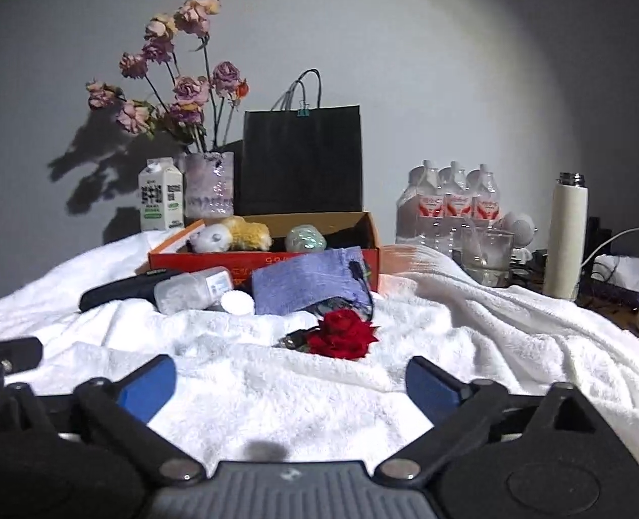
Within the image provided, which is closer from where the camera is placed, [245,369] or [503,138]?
[245,369]

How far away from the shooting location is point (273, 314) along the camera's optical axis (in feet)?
1.358

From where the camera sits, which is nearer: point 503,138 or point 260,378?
point 260,378

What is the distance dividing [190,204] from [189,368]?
583mm

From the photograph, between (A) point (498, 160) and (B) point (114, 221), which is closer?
(A) point (498, 160)

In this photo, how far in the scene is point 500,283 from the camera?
0.532m

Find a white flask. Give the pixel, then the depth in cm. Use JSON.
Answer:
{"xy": [568, 237], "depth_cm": 51.4}

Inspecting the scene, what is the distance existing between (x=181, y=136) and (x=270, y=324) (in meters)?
0.581

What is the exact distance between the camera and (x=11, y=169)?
3.399 feet

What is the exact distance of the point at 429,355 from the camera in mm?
333

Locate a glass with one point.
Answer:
[487, 254]

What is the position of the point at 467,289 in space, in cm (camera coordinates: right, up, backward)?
(17.5, -3.4, -41.8)

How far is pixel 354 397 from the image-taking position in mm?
263

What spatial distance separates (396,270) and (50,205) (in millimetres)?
1140

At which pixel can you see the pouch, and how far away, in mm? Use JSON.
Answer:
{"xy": [305, 280], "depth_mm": 438}

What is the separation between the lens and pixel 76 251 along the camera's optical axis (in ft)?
3.404

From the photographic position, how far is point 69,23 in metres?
0.885

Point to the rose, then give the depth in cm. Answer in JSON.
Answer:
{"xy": [343, 333], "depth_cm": 31.2}

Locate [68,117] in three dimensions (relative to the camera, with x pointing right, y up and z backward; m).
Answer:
(-0.796, 0.468, -0.952)

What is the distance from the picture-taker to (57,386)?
0.856ft

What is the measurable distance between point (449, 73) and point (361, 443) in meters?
0.811
